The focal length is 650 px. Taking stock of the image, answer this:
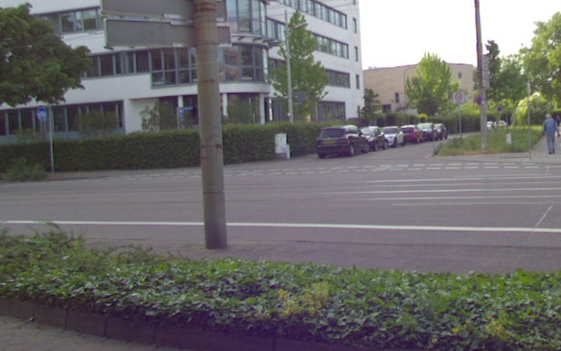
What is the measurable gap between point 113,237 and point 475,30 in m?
22.3

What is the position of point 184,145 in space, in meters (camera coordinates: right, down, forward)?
(-4.66, -1.46, 32.72)

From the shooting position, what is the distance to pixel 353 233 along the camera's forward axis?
1101cm

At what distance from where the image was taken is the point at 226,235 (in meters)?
9.69

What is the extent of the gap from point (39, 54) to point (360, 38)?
46.7 metres

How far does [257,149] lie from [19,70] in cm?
1168

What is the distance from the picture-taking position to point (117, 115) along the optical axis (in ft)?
145

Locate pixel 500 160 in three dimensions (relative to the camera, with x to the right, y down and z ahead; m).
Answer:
(9.20, -0.59, 26.47)

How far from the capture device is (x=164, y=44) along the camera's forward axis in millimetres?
9260

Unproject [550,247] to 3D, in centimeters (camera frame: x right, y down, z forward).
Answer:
(349, 90, 819)

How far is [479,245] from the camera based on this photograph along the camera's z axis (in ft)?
30.3

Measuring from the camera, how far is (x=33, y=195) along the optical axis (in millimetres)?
23769

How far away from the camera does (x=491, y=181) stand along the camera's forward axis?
17.5 m

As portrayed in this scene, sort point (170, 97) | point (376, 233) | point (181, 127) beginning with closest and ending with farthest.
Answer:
1. point (376, 233)
2. point (181, 127)
3. point (170, 97)

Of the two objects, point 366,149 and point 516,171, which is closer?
point 516,171

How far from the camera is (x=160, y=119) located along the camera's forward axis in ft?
126

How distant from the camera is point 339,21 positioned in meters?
67.2

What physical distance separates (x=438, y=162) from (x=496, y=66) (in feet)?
41.3

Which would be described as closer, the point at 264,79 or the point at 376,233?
the point at 376,233

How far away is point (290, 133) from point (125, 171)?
8.74 metres

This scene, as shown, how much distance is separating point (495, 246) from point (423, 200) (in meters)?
5.29

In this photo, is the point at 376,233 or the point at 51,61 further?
the point at 51,61

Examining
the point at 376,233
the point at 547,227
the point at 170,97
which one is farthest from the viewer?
the point at 170,97
